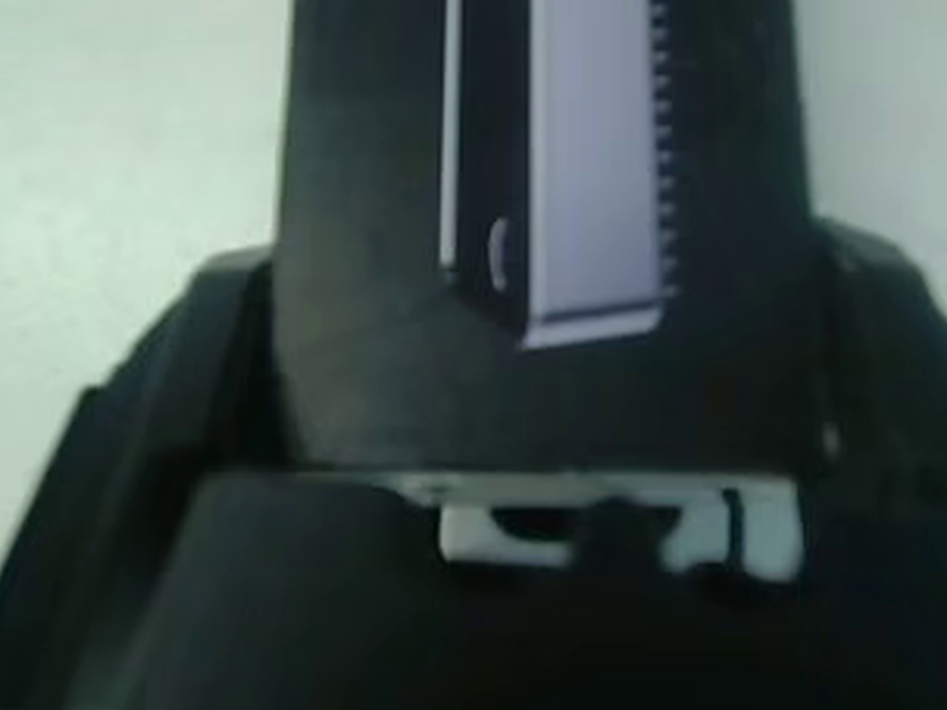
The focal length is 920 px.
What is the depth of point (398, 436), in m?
0.09
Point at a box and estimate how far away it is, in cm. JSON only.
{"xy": [545, 214], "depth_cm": 9.3}
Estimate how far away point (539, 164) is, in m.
0.09
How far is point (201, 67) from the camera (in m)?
0.16
